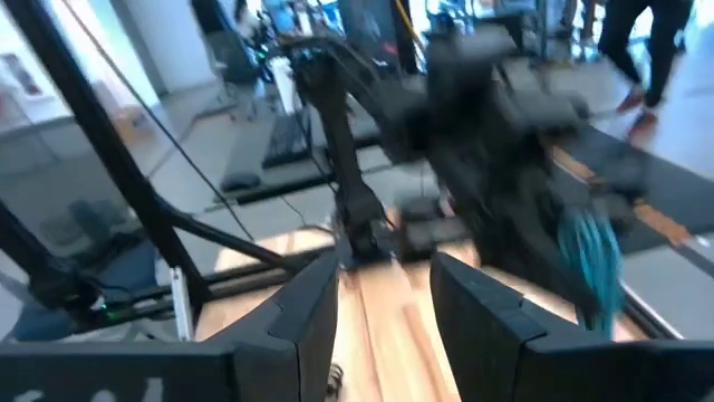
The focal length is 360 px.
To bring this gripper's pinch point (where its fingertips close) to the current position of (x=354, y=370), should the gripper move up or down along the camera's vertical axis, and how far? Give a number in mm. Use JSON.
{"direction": "down", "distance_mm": 244}

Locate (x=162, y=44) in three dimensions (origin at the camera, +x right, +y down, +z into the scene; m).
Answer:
(-3.052, -2.536, 5.738)

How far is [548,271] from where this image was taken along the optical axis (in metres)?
0.21

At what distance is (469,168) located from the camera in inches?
11.17

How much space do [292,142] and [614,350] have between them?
121.6 cm

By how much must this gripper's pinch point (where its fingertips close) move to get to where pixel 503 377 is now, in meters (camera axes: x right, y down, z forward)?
(0.017, 0.013, -0.043)

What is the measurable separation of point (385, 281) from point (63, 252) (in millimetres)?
1661

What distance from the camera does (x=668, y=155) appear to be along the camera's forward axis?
235.2cm

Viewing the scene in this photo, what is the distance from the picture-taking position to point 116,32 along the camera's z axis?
5.46m

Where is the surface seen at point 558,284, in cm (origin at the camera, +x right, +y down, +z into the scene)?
(11.9, 4.7, 21.0)

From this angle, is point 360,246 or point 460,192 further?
point 360,246

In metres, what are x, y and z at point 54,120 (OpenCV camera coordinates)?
(-1.299, -0.360, 1.557)

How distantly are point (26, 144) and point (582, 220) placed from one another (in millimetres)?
2024

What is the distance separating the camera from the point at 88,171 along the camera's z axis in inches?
64.70

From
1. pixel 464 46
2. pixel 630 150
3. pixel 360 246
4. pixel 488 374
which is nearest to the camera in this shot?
pixel 488 374

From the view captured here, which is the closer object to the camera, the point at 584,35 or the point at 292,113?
the point at 292,113

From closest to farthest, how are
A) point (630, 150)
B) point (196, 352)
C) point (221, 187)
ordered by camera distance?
1. point (196, 352)
2. point (221, 187)
3. point (630, 150)

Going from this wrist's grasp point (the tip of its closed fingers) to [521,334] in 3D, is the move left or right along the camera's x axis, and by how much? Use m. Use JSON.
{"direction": "right", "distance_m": 0.018}

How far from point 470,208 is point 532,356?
0.23m

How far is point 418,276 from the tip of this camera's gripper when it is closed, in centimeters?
62.6

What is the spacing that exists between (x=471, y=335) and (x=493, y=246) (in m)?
0.18

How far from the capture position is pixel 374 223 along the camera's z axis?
0.76 metres

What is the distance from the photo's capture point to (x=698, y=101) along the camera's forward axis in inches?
113.88

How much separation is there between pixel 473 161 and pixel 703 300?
1821 millimetres

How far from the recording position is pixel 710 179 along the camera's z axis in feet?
6.79

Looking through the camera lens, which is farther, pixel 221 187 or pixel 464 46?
pixel 221 187

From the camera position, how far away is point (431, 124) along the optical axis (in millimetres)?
320
